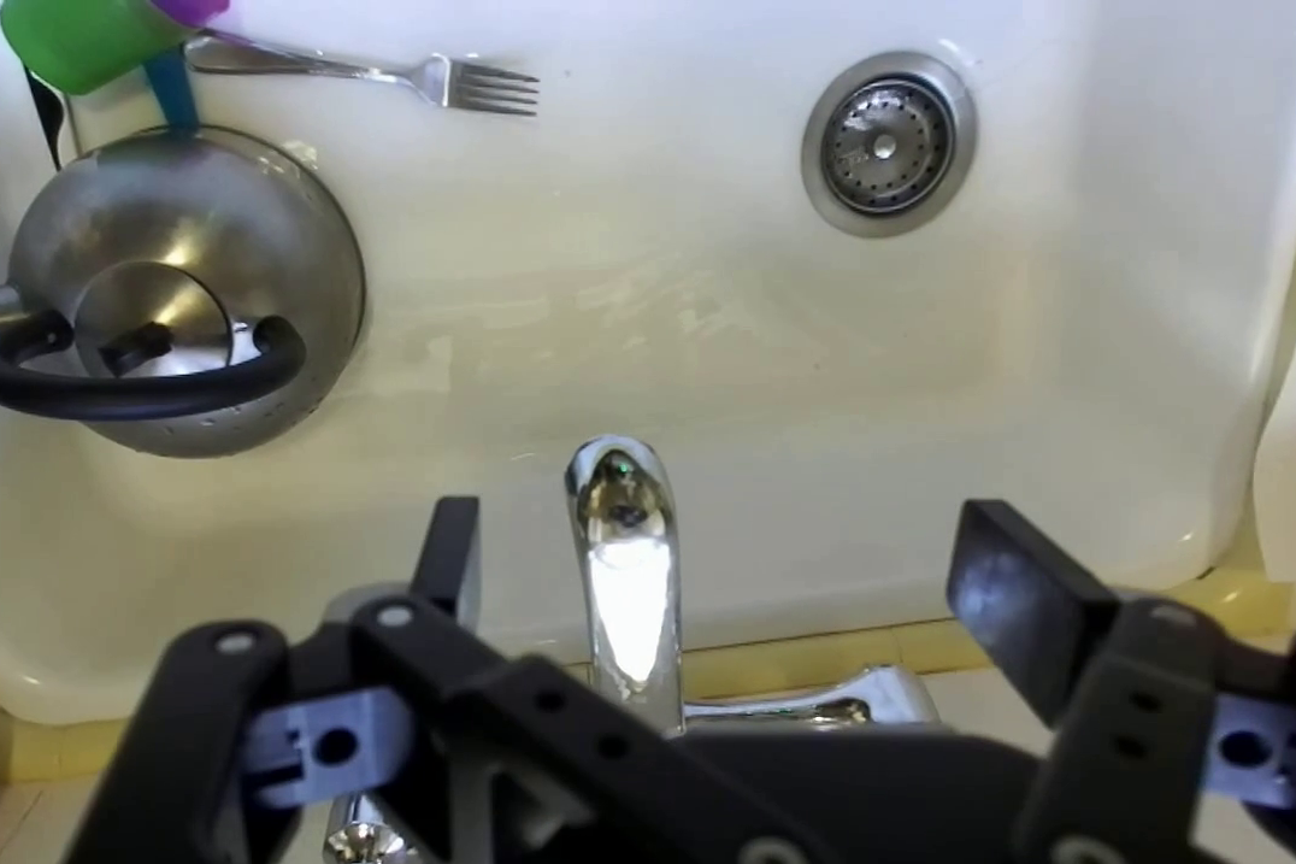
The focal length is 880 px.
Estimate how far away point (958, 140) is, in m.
0.560
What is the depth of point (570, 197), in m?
0.563
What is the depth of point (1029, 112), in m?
0.555
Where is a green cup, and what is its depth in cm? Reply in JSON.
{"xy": [83, 40], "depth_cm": 47.1}
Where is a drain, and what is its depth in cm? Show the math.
Location: (891, 122)
Edge pixels: (888, 54), (888, 235)
Size in pixels = 235 - 54 = 181 px
Real size ≈ 11.0 cm
Depth = focal length · real size / size in pixels = 880 · 11.0 / 181 = 53.5 cm
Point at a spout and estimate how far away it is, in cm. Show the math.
Location: (618, 480)
Edge pixels: (584, 592), (678, 580)
Size in pixels = √((678 - 584)² + (592 - 580)²) = 95 px
Real size ≈ 2.6 cm
Depth = focal length · real size / size in pixels = 880 · 2.6 / 95 = 24.1 cm
